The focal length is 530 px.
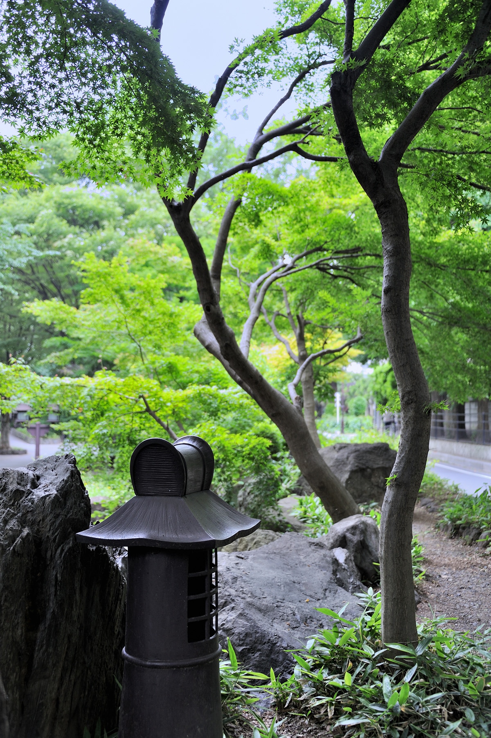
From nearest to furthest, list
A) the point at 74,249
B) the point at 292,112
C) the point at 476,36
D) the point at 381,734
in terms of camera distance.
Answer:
the point at 381,734, the point at 476,36, the point at 292,112, the point at 74,249

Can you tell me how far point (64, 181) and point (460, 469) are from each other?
19013 millimetres

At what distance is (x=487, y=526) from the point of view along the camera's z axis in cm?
773

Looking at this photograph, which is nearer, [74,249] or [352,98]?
[352,98]

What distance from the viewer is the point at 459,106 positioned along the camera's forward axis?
5102 millimetres

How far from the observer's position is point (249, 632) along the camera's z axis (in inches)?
155

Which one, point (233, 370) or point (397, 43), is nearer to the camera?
point (397, 43)

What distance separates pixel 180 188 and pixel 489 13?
2.60 metres

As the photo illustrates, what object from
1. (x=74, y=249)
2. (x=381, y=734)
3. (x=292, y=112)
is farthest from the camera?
(x=74, y=249)

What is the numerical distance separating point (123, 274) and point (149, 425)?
2.63 metres

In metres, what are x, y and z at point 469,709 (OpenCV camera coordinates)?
(1.24, 1.88, 2.90)

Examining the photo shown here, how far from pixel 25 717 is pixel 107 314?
25.9 ft

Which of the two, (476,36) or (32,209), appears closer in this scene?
(476,36)

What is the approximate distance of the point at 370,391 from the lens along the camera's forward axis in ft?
101

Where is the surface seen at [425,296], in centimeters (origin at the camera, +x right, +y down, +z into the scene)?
(306, -122, 894)

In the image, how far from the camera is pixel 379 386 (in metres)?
24.8

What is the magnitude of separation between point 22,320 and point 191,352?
418 inches

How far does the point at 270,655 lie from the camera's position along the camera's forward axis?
3.83 m

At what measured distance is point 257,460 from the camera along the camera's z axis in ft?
28.0

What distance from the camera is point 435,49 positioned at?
181 inches

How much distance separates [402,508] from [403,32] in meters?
4.09

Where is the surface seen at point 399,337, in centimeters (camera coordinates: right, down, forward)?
(106, -21, 363)

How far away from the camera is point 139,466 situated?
9.21ft
